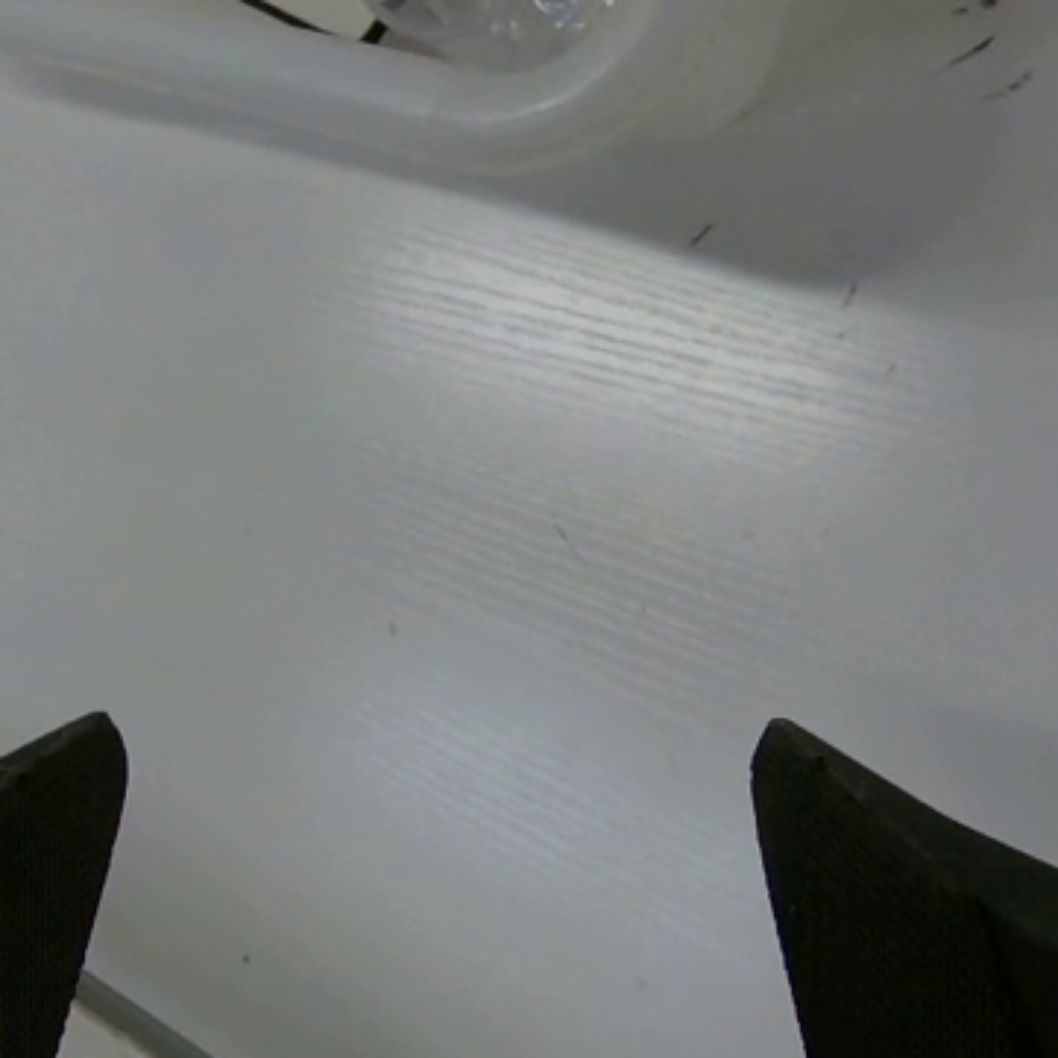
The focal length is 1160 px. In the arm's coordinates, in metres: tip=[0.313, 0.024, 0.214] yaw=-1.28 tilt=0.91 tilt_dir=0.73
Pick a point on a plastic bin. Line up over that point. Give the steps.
Plastic bin: at (543, 112)
Going straight down, the gripper lands at: (807, 618)
Gap right in the picture ~ -0.021 m
Gap up in the picture ~ 0.104 m
Picture right, in the arm's axes = (cos(yaw), sin(yaw)) = (cos(-1.28), sin(-1.28)) = (0.287, -0.958)
Picture up, in the arm's axes = (-sin(yaw), cos(yaw)) = (0.958, 0.287)
Move = gap right * picture right + gap up * picture up = -0.021 * (0.287, -0.958) + 0.104 * (0.958, 0.287) = (0.094, 0.050) m
Target = tip + move = (0.313, 0.024) + (0.094, 0.050) = (0.407, 0.074) m
Distance to move = sqrt(0.094**2 + 0.050**2) = 0.106 m
Lined up before the move (within 0.02 m)? 0.106 >= 0.02, so no
